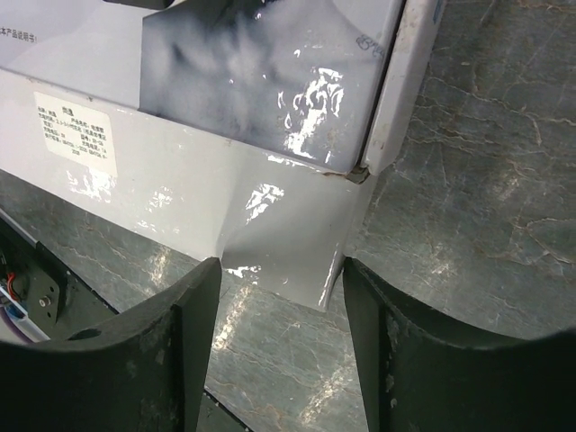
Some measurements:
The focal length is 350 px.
**Which is at less depth: the surface at column 190, row 87 or the surface at column 82, row 172?**
The surface at column 190, row 87.

**Along the viewing direction, how far away is the surface at column 85, row 394?**
5.3 centimeters.

**how far away is the surface at column 103, row 25 from the camera in this shot**
13.8 centimeters.

**Does the camera see the surface at column 331, row 135 at a greater distance than the surface at column 472, row 139? Reply YES or NO.**
NO.

